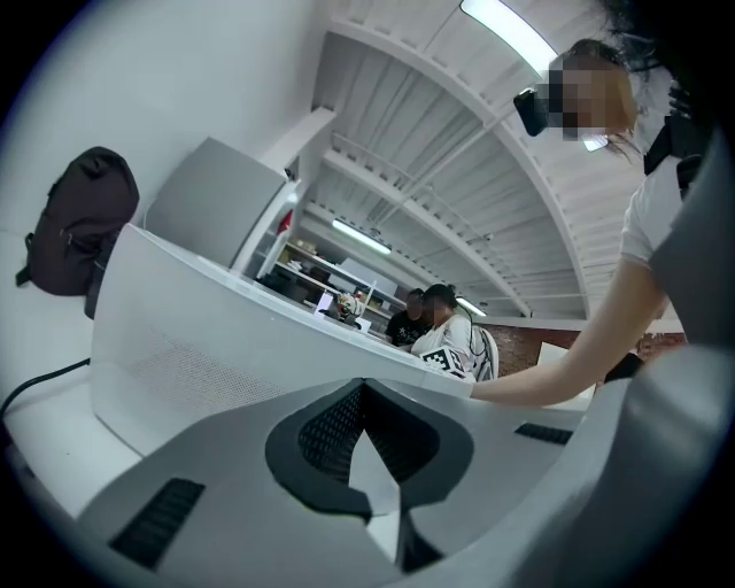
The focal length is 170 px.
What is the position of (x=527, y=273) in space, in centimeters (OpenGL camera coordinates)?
(297.4, 33.0, -251.9)

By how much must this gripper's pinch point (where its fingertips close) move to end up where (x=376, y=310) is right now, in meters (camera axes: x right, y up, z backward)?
(0.192, -0.353, -3.570)

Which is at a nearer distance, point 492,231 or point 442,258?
point 492,231

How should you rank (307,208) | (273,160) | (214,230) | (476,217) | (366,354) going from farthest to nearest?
(307,208)
(476,217)
(273,160)
(214,230)
(366,354)

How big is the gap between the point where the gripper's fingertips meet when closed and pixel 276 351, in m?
0.083

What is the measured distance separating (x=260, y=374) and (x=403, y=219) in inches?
122.07

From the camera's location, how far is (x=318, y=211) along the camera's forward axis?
343.1 cm

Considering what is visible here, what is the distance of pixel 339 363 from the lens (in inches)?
5.61

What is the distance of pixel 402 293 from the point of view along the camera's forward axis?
4.299 metres

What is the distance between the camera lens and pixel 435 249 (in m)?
3.265

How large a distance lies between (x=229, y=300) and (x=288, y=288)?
9.893ft

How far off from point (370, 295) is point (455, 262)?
192.1 cm

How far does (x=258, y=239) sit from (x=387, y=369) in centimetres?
73.9

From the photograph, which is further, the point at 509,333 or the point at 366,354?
the point at 509,333

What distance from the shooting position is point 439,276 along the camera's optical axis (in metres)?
4.280

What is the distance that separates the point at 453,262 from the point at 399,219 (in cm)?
149.0

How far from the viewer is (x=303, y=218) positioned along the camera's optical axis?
3.676 meters

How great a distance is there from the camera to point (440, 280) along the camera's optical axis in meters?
4.332

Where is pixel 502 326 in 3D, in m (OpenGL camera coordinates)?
(3.783, -0.979, -4.070)

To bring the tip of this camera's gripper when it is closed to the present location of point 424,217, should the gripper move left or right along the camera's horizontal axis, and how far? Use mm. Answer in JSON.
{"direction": "right", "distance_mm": 835}

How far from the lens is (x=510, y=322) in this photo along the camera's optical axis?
3.831 m

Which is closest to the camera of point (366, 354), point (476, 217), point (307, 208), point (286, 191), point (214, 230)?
point (366, 354)

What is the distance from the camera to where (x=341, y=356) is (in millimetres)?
143

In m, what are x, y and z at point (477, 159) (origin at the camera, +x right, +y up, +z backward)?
(1.126, 1.357, -1.334)

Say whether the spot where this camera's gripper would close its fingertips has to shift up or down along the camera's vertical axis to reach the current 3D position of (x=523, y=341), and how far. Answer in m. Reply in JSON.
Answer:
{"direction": "down", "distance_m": 1.200}

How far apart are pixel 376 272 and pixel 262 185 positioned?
370.6cm

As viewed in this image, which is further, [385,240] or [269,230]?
[385,240]
